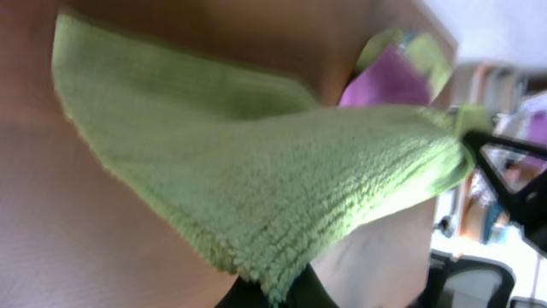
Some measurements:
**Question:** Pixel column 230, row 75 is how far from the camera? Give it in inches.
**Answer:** Roughly 11.8 inches.

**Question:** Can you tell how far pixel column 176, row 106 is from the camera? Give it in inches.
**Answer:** Roughly 10.0 inches.

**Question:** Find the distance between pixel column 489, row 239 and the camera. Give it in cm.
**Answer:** Roughly 120.0 centimetres.

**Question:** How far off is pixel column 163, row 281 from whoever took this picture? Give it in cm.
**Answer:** Roughly 27.4 centimetres.

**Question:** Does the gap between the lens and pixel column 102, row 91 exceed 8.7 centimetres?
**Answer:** Yes.

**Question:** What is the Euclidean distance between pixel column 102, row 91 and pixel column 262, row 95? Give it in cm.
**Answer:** Roughly 16.8 centimetres.

